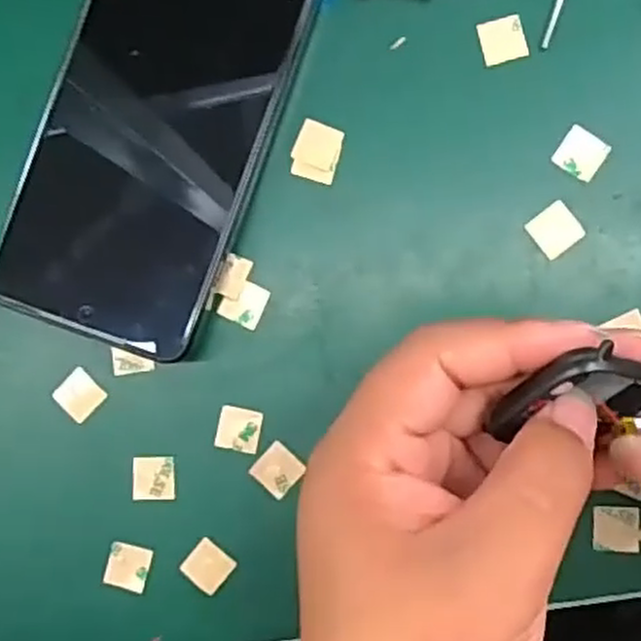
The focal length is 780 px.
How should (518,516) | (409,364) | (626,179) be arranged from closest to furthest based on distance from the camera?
1. (518,516)
2. (409,364)
3. (626,179)

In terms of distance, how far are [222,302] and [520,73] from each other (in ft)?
0.439

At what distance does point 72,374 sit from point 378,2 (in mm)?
174

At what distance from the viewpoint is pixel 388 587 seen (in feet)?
0.620

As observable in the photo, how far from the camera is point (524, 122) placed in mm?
270

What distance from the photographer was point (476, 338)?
20.7 centimetres

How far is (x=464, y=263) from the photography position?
274mm

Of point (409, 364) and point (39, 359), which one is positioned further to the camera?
point (39, 359)

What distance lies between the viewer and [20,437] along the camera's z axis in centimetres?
29.6

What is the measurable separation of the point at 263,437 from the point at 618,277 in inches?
5.41

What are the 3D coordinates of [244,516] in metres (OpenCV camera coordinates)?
(-0.027, 0.070, 0.282)

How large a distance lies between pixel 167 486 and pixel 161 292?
71mm

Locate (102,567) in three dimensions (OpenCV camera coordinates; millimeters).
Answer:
(-79, 90, 290)

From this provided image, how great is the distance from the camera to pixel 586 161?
266 mm

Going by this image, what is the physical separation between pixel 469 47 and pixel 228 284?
120 mm

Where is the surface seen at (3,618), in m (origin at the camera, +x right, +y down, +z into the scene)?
(-0.117, 0.110, 0.296)

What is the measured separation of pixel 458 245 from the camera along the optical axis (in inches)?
10.79

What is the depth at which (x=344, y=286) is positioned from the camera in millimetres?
282

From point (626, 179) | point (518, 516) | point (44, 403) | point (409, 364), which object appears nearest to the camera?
point (518, 516)

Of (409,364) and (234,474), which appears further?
(234,474)

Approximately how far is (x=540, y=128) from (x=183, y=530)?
192mm

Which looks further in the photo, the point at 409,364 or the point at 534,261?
the point at 534,261

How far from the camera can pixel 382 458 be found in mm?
204
